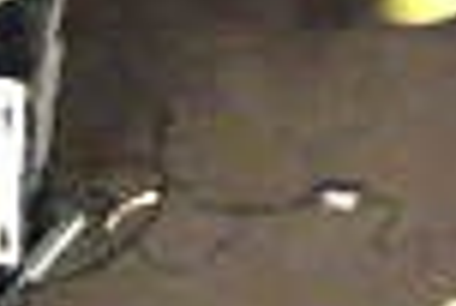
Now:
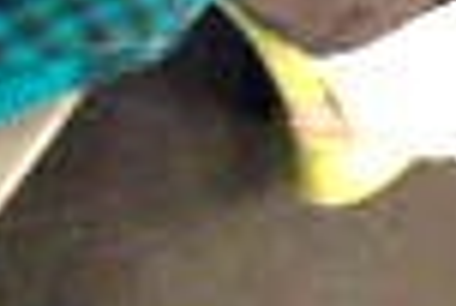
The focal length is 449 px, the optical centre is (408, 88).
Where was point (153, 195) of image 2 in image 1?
[246, 2]
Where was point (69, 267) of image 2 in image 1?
[159, 54]
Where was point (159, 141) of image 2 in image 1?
out of view
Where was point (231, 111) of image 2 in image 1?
out of view
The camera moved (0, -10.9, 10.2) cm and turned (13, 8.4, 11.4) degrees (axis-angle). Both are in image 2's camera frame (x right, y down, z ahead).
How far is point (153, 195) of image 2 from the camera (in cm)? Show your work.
Same point in image 1: (246, 2)
Lens distortion: too large to triangulate
Depth ≈ 85.7 cm
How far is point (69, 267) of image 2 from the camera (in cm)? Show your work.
Same point in image 1: (159, 54)
Lens distortion: too large to triangulate
Depth ≈ 74.7 cm
